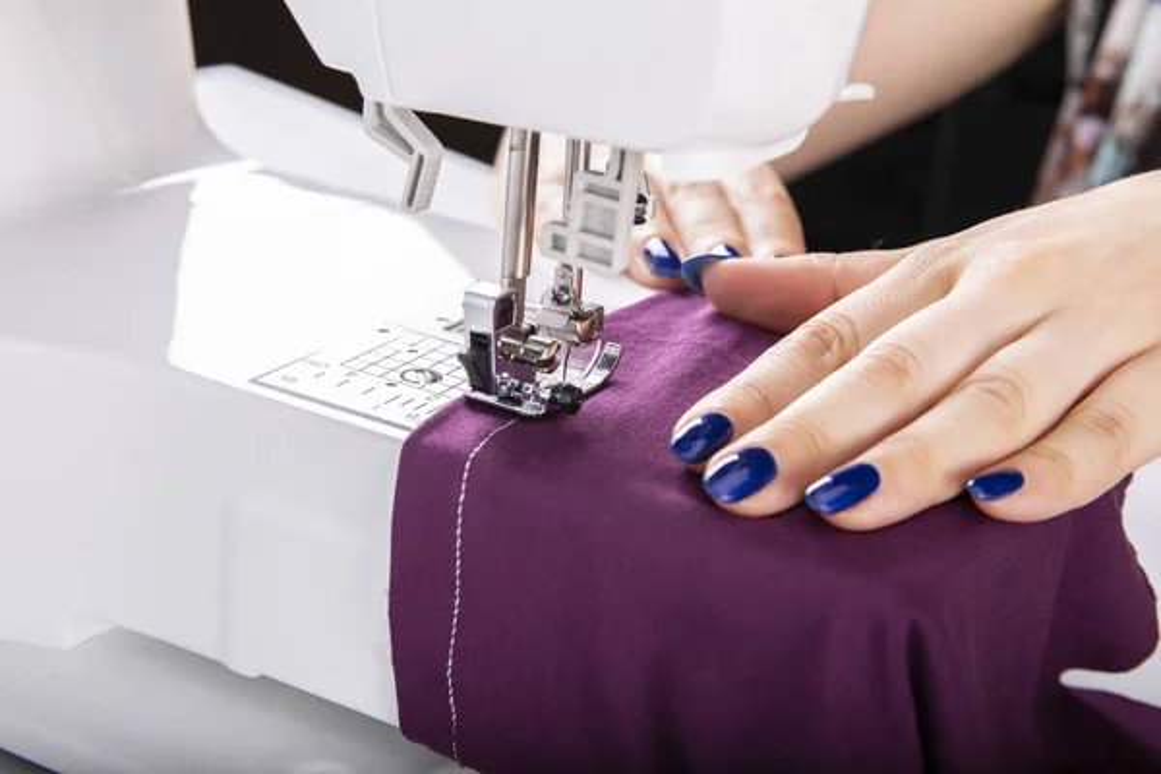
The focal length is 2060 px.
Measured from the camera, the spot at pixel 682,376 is 491 mm away.
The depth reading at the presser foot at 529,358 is 462 mm.
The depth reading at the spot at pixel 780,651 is 416 mm.
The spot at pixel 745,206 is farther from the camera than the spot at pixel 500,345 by 164 mm.
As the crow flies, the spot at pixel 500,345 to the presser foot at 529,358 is 8 mm.
